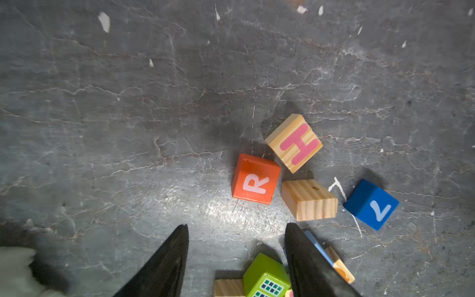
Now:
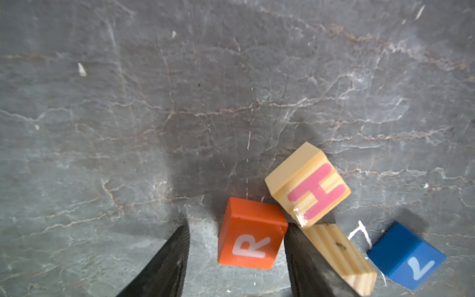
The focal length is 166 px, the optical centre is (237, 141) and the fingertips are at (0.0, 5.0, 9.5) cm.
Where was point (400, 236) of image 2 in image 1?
[365, 187]
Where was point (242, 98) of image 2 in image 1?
[249, 83]
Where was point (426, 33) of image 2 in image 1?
[365, 43]
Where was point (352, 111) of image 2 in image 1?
[322, 93]
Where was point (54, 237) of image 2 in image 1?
[116, 180]
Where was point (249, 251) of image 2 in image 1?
[254, 187]
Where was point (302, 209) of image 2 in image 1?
[290, 156]
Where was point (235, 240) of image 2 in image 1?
[245, 178]
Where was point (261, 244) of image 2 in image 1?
[262, 183]
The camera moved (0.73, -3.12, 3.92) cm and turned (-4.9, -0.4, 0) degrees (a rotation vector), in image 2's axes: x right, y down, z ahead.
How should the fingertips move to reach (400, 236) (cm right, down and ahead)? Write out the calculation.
In image 1: (365, 187)
Lens distortion: small
Corrected for the turn = (365, 187) rotated by (4.9, 0.4, 0) degrees = (364, 172)
Parallax in y = 172 - 236 = -64 px
Pixels from centre = 172 - 141 = 31 px
Depth = (focal length * move down - pixels from centre * move ahead) / parallax = (166 * (-3.12) - 31 * 3.92) / (-64) = (-517.92 - 121.52) / (-64) = -639.44 / (-64) = 10.0 cm
Right of the camera ~ 9.8 cm
Down from the camera ~ 5.4 cm
From the fingertips = (right, down, depth) - fingertips = (9.8, 5.4, 10.0) - (0.0, 5.0, 9.5) = (9.8, 0.4, 0.5) cm
Would the fingertips close on that exact spot? no
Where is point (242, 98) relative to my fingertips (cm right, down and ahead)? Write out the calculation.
In image 1: (249, 83)
Lens distortion: small, but non-square pixels can throw off triangulation
Depth by eye ~ 7.9 cm
Right of the camera ~ 0.3 cm
Down from the camera ~ -1.9 cm
From the fingertips = (right, down, depth) - fingertips = (0.3, -1.9, 7.9) - (0.0, 5.0, 9.5) = (0.3, -6.9, -1.6) cm
Would the fingertips close on that exact spot? no
